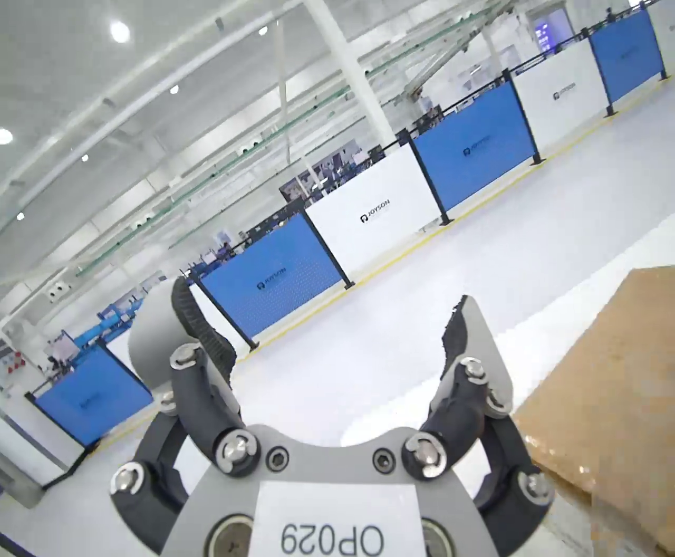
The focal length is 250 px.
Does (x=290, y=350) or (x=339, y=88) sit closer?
(x=290, y=350)

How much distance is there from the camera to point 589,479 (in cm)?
17.5

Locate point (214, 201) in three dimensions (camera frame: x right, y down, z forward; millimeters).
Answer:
(-3725, -2740, 8201)

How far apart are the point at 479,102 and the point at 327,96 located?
6.34m

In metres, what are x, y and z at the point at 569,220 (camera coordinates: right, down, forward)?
(1.839, -0.488, 1.817)

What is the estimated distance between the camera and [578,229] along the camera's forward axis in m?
1.69

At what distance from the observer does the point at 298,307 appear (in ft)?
10.37

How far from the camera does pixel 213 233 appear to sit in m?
8.37

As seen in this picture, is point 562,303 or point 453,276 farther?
point 453,276

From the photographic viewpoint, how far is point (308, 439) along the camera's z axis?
1.52 m

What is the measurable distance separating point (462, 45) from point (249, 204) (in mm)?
8564

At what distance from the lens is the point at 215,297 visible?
9.701 ft

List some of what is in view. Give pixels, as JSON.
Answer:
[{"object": "box", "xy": [606, 379]}]

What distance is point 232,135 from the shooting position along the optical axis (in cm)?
722.9

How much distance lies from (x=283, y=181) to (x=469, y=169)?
7125 millimetres

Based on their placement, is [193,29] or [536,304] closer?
[536,304]

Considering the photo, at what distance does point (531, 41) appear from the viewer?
7.15 metres

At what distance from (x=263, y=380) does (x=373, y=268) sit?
1.75m
